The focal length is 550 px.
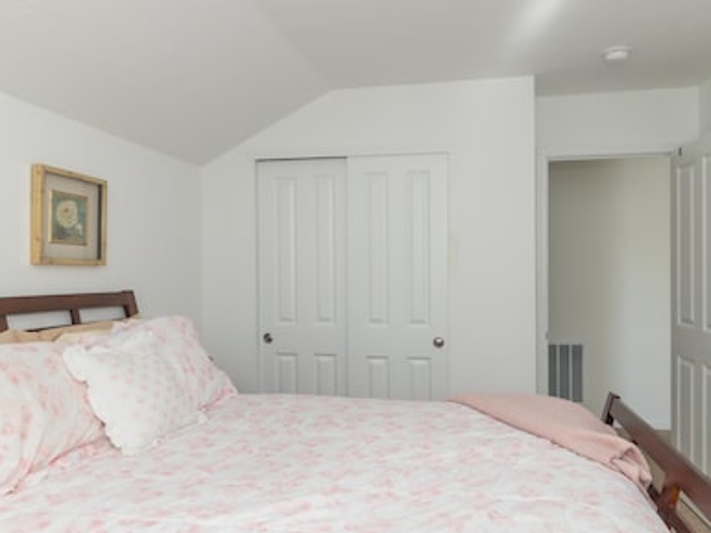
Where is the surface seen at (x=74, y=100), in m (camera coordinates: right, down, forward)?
(-1.19, -0.70, 2.39)

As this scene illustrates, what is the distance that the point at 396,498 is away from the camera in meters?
1.37

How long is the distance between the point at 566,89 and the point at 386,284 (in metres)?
1.66

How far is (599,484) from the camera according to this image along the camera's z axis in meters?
1.42

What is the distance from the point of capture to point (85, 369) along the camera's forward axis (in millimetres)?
1741

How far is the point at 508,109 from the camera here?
3.23 metres

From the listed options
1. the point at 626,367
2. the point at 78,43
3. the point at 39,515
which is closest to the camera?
the point at 39,515

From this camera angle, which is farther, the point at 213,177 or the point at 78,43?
the point at 213,177

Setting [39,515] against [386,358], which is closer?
[39,515]

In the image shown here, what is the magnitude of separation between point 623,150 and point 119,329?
3.08m

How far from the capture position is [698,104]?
337cm

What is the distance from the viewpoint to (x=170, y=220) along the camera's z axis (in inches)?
130

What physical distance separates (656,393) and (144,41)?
14.6ft

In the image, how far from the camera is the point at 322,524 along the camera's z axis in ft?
4.01

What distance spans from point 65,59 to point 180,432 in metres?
1.46

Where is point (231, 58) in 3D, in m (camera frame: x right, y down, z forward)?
(-0.59, -1.00, 2.68)

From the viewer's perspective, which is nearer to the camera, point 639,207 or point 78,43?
point 78,43

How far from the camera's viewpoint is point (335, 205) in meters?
3.53

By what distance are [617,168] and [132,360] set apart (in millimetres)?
4198

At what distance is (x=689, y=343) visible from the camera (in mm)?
3063

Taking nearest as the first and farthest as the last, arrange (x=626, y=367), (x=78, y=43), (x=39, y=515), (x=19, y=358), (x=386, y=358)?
(x=39, y=515), (x=19, y=358), (x=78, y=43), (x=386, y=358), (x=626, y=367)

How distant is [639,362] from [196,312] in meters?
3.56

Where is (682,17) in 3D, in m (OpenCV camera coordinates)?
(1.47, -1.12, 2.44)
